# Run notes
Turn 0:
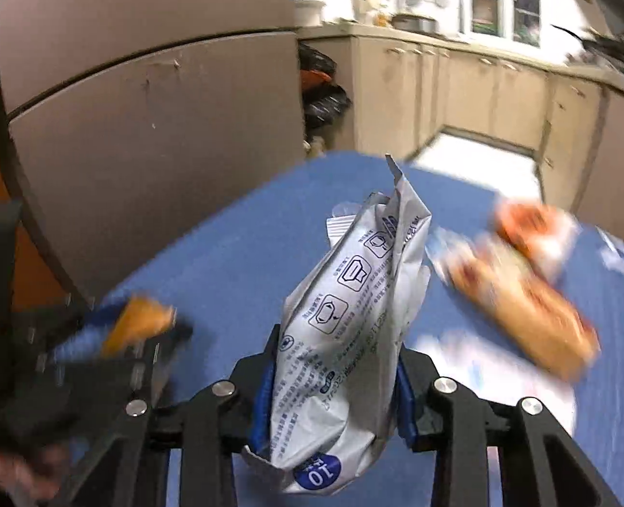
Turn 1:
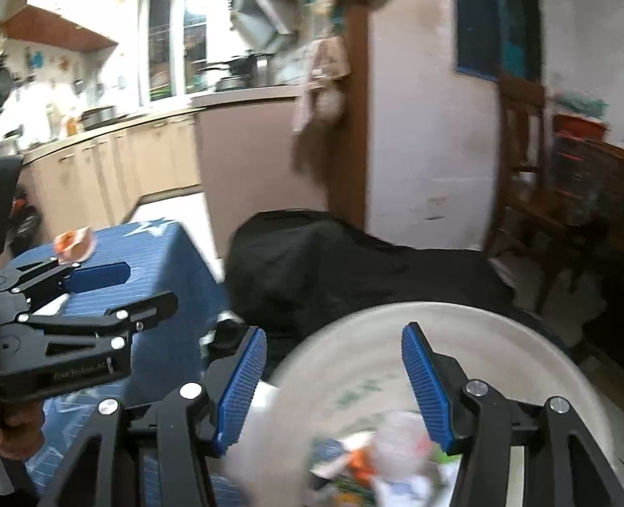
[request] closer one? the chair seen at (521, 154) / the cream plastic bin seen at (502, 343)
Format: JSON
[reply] {"result": "cream plastic bin"}
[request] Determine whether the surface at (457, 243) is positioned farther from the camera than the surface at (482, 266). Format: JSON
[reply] {"result": true}
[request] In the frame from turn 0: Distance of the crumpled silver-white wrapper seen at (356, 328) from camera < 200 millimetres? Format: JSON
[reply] {"result": true}
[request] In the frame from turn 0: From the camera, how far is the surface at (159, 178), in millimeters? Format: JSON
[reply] {"result_mm": 421}
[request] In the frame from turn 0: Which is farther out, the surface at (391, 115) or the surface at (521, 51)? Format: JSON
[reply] {"result": "surface at (521, 51)"}
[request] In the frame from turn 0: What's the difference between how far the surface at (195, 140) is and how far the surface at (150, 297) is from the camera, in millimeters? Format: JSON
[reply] {"result_mm": 178}
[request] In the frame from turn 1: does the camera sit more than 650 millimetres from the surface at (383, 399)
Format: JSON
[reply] {"result": false}
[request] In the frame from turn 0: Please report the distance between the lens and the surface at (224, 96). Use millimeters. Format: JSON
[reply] {"result_mm": 449}
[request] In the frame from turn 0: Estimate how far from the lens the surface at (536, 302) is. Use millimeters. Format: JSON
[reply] {"result_mm": 173}
